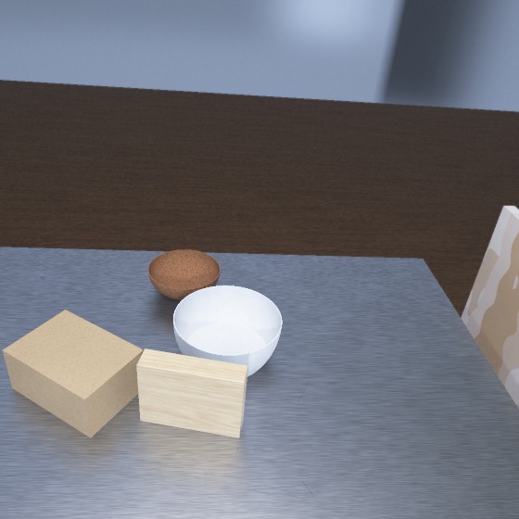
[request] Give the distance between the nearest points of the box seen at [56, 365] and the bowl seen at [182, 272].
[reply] 12.7 centimetres
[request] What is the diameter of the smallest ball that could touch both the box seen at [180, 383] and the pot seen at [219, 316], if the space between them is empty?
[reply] 3.6 centimetres
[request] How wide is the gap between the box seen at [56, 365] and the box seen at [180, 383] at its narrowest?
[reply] 1.8 centimetres
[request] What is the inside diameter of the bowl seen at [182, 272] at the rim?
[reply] 10.1 centimetres
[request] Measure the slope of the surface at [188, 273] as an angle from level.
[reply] 36°
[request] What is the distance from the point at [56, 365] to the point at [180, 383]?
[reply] 13.4 centimetres
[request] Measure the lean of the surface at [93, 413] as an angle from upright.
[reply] 0°
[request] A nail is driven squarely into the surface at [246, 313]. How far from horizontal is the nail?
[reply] 20°
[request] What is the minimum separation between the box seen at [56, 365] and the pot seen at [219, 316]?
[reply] 4.6 centimetres
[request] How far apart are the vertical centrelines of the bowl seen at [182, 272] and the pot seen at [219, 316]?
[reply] 14.5 centimetres
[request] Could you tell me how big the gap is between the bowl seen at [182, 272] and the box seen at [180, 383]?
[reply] 16.7 centimetres
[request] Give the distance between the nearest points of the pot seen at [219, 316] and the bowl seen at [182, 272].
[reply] 2.8 centimetres
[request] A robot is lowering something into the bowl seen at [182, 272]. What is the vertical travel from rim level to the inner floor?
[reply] 3.7 centimetres
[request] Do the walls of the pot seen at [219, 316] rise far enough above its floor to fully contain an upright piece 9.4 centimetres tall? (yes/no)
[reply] no
